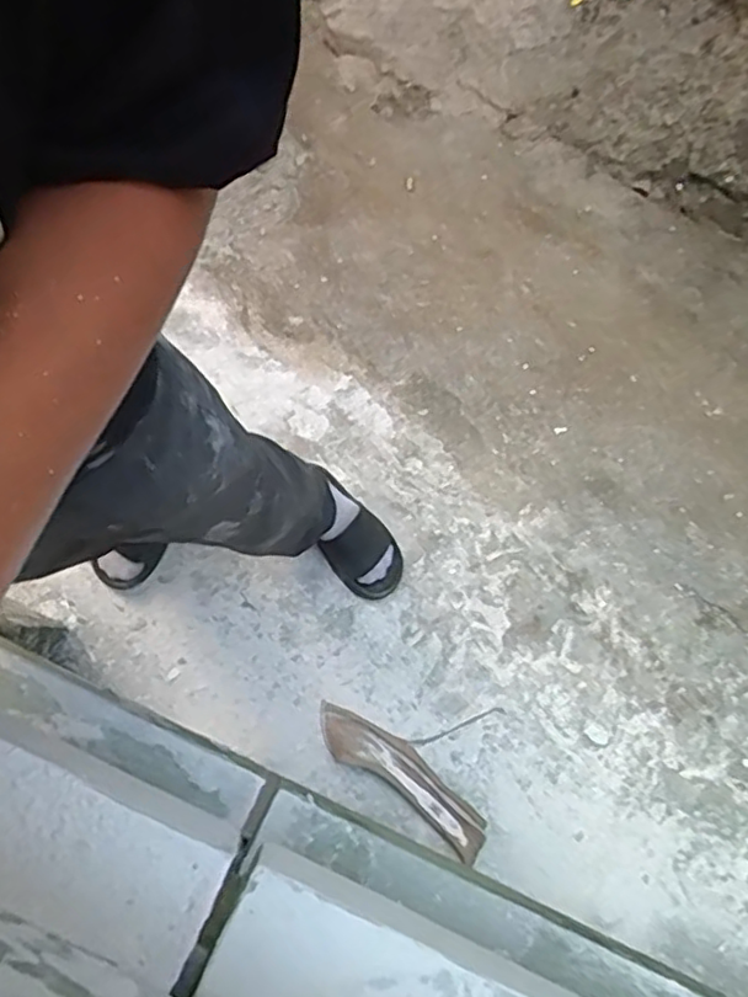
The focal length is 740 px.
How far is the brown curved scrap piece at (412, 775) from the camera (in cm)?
127.0
